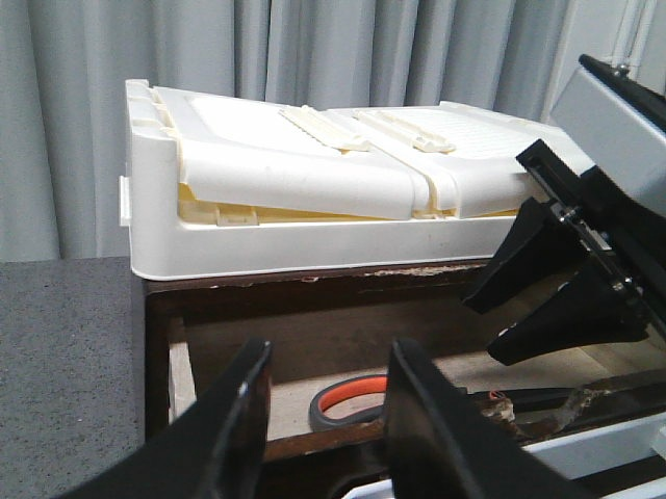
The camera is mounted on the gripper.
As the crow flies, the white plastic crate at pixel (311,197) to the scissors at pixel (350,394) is 4.9 inches.
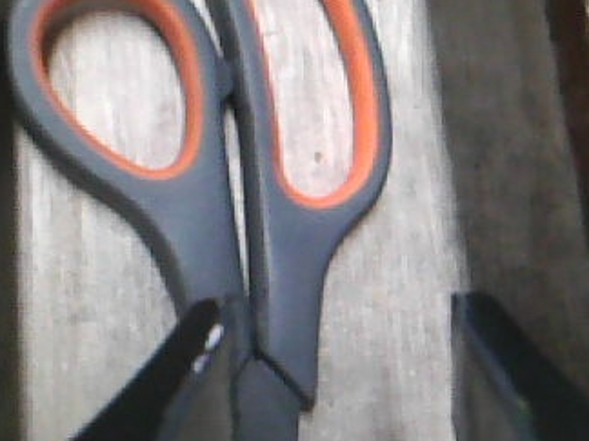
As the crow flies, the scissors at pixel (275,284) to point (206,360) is 3.1 inches.
